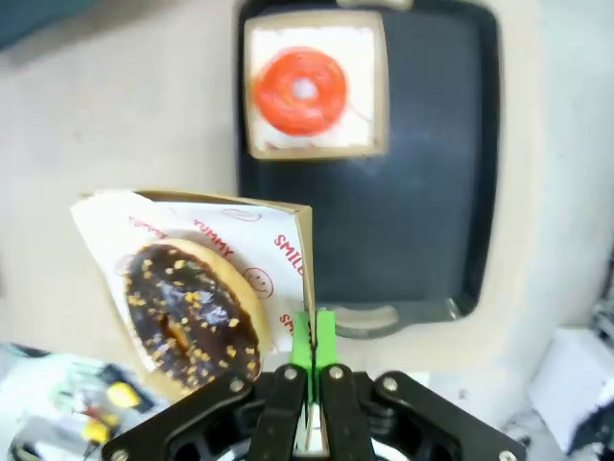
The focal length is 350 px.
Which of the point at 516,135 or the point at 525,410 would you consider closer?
the point at 516,135

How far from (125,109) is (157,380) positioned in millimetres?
317

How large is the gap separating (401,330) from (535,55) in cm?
40.1

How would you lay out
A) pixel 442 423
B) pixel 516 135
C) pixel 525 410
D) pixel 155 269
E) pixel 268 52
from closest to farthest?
pixel 442 423 → pixel 155 269 → pixel 268 52 → pixel 516 135 → pixel 525 410

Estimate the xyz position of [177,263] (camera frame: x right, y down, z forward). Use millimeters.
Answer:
(-61, 12, 153)

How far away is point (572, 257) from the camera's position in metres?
1.381

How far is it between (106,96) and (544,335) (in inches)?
80.46

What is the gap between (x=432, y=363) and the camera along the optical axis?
46.3cm

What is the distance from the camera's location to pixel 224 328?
156 mm

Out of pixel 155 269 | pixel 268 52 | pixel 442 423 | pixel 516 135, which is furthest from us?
pixel 516 135

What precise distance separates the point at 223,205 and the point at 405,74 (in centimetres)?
28.7

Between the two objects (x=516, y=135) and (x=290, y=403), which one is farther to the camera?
(x=516, y=135)

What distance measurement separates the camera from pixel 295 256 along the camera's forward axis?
5.89 inches

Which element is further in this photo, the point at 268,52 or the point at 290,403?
the point at 268,52

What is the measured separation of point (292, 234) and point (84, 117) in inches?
14.78

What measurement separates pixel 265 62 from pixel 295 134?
0.261ft

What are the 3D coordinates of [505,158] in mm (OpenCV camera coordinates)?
(237, -96, 367)

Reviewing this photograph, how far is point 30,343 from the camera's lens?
0.479m

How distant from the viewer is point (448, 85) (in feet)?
1.111

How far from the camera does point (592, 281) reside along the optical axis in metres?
1.423

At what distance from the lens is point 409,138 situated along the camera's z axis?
0.359 metres

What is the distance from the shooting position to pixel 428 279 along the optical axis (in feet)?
1.360

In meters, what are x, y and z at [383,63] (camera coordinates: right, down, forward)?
(0.078, -0.182, 0.327)
